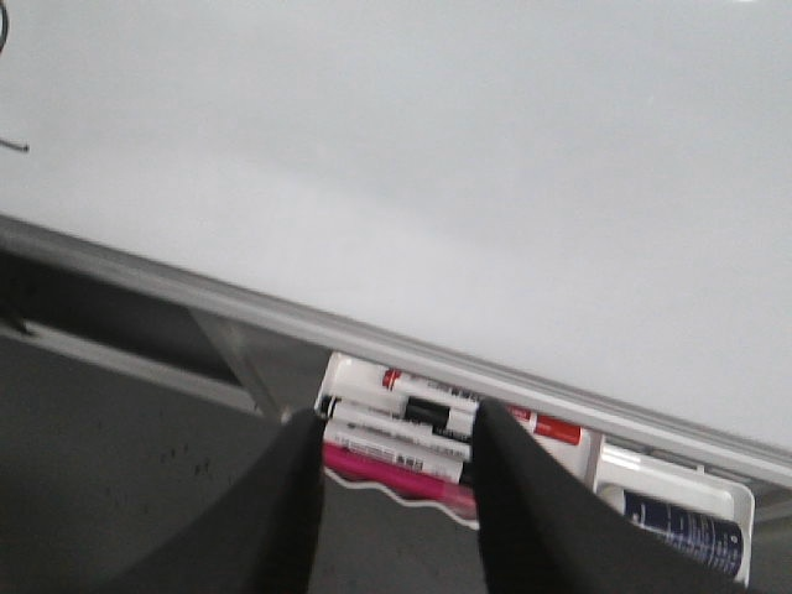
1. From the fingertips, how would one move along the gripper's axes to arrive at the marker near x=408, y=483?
right: 0.8 cm, down: 20.5 cm and forward: 24.6 cm
